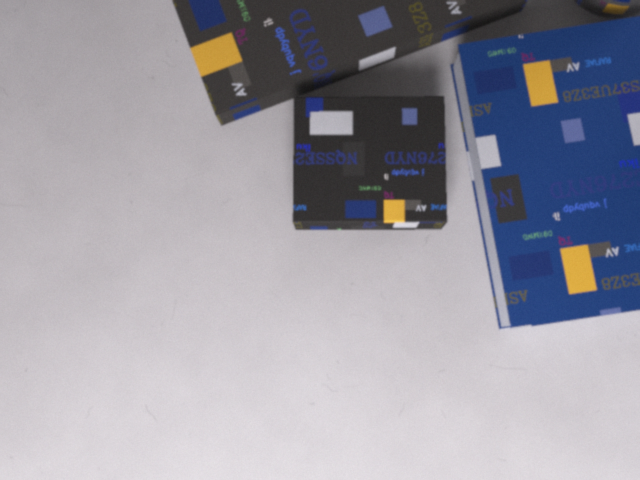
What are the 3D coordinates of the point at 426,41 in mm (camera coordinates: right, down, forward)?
(67, -124, 453)

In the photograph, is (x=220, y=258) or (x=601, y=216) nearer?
(x=601, y=216)

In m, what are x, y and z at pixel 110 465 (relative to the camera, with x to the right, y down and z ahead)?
(-0.125, 0.135, 0.433)

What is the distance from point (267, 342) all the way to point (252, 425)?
0.164 ft

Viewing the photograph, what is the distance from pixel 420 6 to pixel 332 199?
0.134m

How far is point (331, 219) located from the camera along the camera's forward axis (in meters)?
0.421

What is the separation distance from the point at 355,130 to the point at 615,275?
17.0 centimetres

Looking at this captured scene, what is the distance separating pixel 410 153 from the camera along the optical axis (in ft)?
1.394

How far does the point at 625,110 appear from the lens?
0.422 meters

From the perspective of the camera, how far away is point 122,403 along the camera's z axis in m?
0.438

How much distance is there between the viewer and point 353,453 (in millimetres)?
430

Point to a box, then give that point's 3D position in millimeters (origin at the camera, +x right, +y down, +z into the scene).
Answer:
(369, 163), at (29, -45, 425)

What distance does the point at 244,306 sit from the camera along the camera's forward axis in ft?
1.457

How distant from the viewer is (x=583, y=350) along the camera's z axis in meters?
0.434

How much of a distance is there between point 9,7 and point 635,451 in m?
0.481

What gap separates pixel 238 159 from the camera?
1.502 ft

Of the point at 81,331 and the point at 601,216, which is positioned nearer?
the point at 601,216
